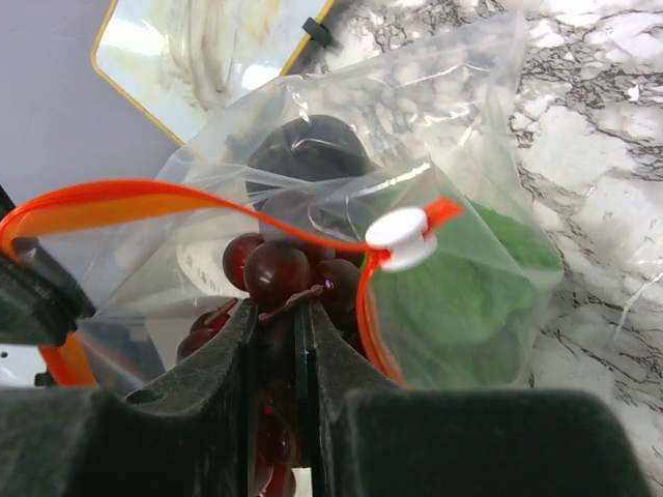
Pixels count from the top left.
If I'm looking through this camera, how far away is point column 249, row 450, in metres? 0.096 meters.
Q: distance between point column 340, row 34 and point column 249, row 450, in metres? 0.450 meters.
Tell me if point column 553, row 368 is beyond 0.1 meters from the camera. Yep.
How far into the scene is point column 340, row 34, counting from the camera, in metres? 0.460 meters.
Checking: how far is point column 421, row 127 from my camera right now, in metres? 0.349 meters.
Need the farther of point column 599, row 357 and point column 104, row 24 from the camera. Point column 104, row 24.
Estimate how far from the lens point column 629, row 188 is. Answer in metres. 0.245 meters.
